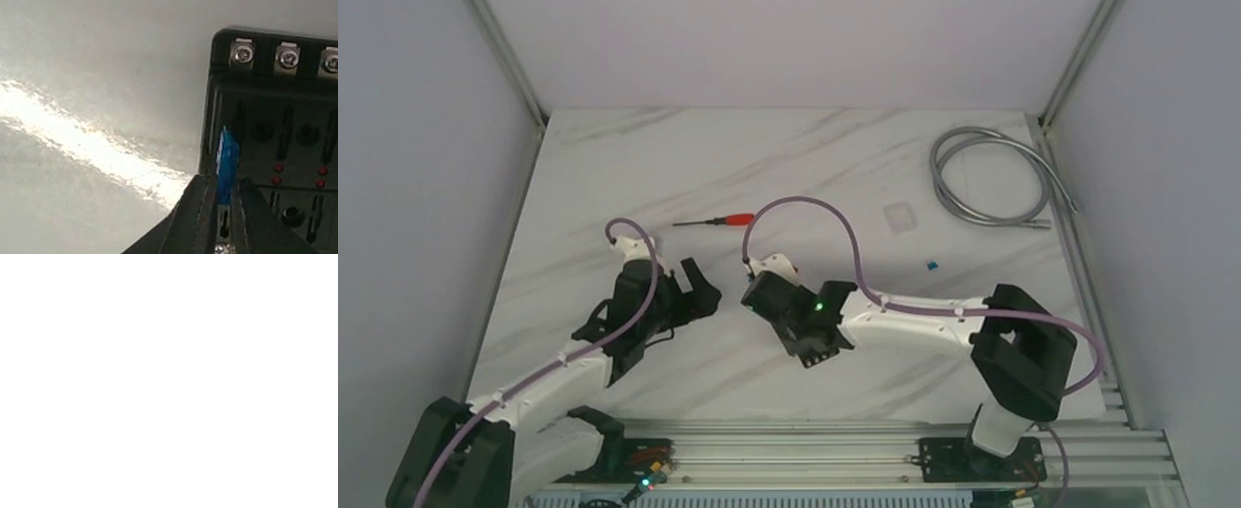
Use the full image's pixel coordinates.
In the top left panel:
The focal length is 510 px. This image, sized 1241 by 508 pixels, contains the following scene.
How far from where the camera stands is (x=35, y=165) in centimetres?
19.1

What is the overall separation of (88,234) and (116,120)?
48 millimetres

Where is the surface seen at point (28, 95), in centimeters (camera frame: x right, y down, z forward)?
(-4.8, -1.1, 18.2)

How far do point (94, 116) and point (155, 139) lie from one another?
0.02 metres

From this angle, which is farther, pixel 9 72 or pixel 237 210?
pixel 9 72

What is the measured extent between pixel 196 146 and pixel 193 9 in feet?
0.16

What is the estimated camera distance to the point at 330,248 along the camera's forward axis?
0.18 meters

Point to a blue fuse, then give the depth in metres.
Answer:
(226,159), 0.147 metres

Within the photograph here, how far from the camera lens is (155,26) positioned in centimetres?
17.2

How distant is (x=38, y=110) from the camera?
184 mm

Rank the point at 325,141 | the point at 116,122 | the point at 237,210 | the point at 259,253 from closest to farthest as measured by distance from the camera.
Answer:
the point at 259,253 < the point at 237,210 < the point at 325,141 < the point at 116,122

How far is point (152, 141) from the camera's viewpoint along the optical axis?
0.19m

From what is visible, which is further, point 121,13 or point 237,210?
point 121,13

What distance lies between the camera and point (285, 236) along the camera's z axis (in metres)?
0.10

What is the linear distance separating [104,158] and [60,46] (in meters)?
0.04

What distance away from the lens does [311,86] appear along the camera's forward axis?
162 mm

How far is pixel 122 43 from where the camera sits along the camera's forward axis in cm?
17.4

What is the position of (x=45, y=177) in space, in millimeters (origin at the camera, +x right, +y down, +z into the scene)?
(-45, 18, 193)
